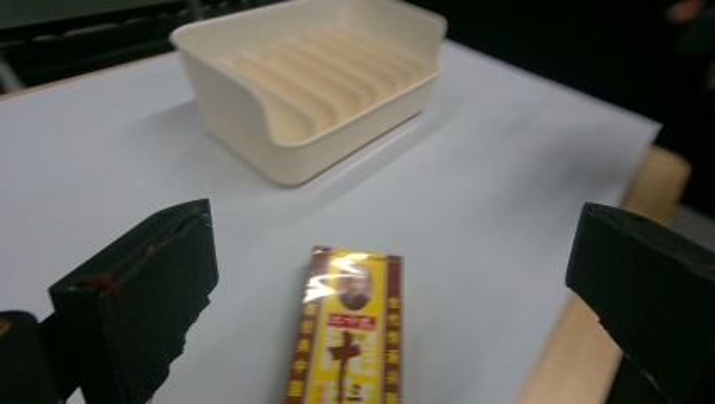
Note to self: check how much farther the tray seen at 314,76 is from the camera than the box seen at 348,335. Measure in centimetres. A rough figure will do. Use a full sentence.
The tray seen at 314,76 sits deeper in the scene than the box seen at 348,335, by 13 cm.
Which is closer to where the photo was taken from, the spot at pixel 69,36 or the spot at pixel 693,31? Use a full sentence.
Comparing the spot at pixel 69,36 with the spot at pixel 693,31, the nearer to the camera is the spot at pixel 693,31.
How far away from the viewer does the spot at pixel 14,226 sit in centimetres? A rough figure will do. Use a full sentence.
The camera depth at the spot at pixel 14,226 is 26 cm.
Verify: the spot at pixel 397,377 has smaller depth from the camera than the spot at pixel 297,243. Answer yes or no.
yes
